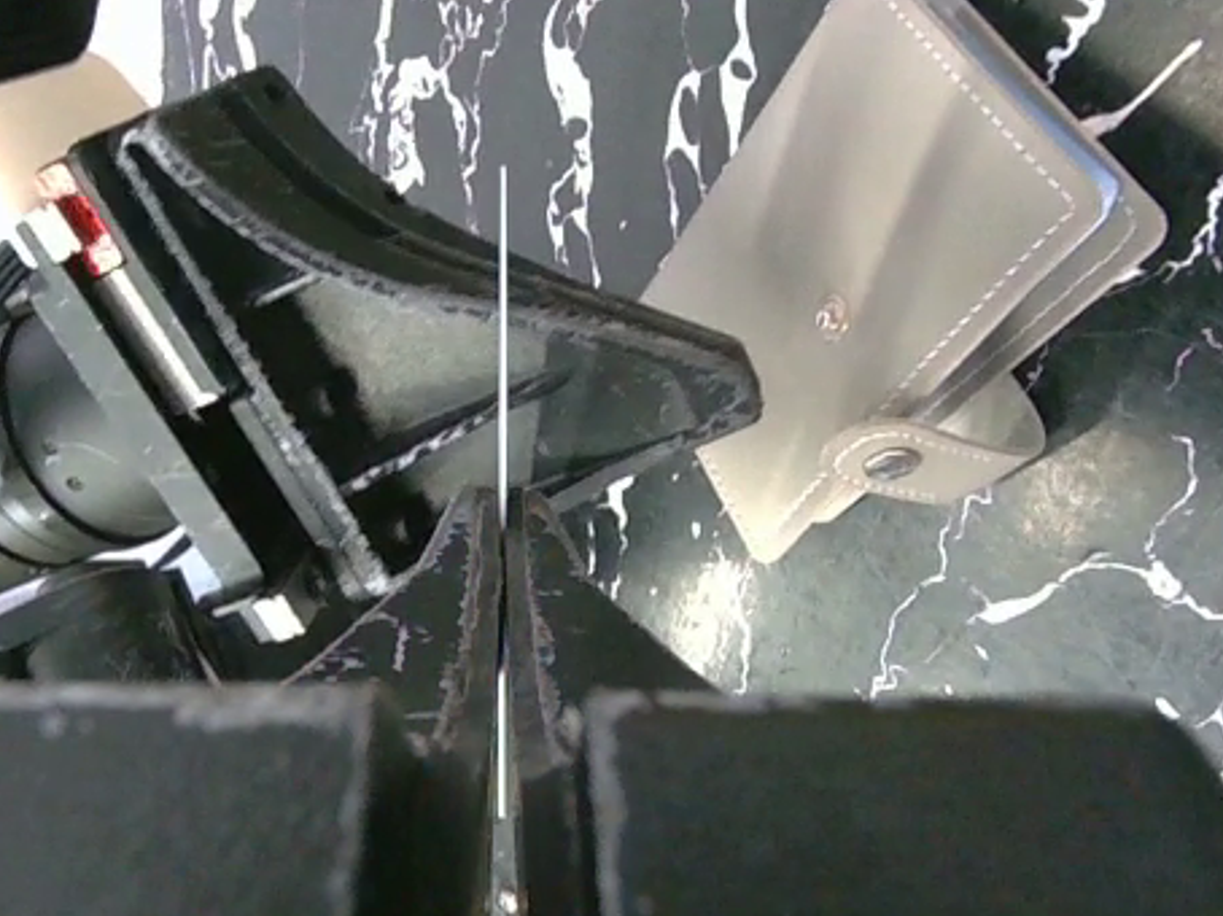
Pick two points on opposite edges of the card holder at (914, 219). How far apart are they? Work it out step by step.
Real size ~ 10.3 cm
Edges: (739, 529), (1034, 75)
Apparent size = sqrt((1034 - 739)**2 + (529 - 75)**2) = 541 px
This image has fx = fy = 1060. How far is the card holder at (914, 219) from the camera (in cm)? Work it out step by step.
Distance from the camera = focal length * real size / apparent size = 1060 * 10.3 / 541 = 20.2 cm
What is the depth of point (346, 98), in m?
0.40
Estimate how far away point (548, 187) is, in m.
0.31
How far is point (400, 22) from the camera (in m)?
0.36
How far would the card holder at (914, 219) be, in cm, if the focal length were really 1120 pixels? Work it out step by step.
Distance from the camera = focal length * real size / apparent size = 1120 * 10.3 / 541 = 21.3 cm
